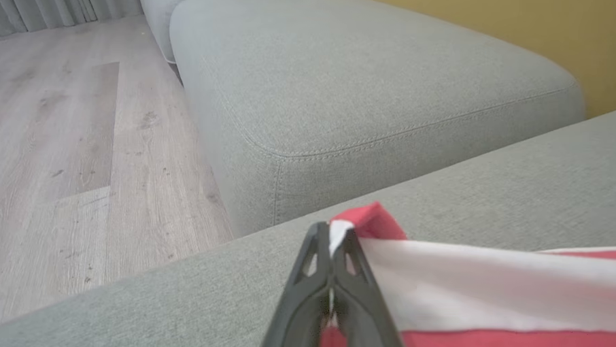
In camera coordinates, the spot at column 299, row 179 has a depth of 36.1 cm.
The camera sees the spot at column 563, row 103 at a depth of 46.9 cm.
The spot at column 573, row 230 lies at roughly 18.0 cm from the camera.
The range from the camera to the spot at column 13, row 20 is 261.0 cm.
